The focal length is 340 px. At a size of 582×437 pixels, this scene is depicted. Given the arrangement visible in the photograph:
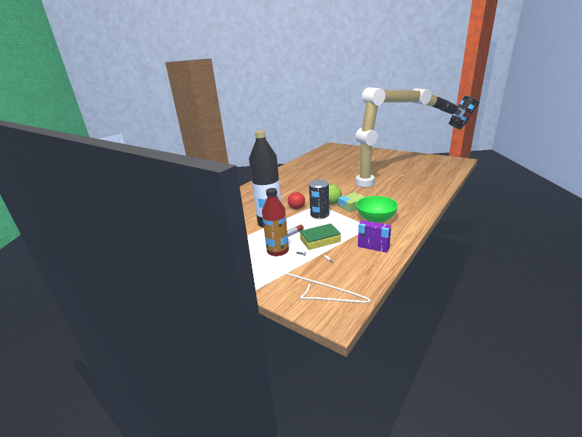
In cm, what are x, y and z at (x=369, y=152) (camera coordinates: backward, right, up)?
(-131.1, 30.5, 25.7)

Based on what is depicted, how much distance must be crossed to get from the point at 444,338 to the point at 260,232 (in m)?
1.170

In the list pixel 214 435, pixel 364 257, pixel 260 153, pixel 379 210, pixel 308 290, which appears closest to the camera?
pixel 214 435

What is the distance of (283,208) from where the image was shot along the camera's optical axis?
3.040 ft

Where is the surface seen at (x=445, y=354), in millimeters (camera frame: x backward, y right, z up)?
(-1588, 730, -641)

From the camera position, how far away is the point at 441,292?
196.3cm

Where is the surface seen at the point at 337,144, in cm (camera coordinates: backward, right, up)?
(-194.4, 26.7, 42.7)

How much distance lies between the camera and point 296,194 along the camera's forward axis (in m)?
1.210

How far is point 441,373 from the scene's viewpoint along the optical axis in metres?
1.502

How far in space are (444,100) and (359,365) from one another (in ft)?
4.050

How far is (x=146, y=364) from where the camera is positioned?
0.671 m

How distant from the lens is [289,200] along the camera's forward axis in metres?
1.208

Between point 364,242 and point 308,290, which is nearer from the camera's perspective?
point 308,290

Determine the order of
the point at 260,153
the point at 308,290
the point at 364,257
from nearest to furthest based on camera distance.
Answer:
the point at 308,290 → the point at 364,257 → the point at 260,153

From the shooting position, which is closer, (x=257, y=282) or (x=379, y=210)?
(x=257, y=282)

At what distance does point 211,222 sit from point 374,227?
684 millimetres

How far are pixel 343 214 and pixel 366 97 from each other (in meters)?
0.446

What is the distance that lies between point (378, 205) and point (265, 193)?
15.70 inches

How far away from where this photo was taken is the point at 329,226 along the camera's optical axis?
104.3 cm

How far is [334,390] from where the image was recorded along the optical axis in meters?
1.468

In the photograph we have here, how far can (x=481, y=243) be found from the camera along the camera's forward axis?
7.789 ft

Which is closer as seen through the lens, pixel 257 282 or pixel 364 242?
pixel 257 282

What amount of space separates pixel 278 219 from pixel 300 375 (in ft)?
3.131
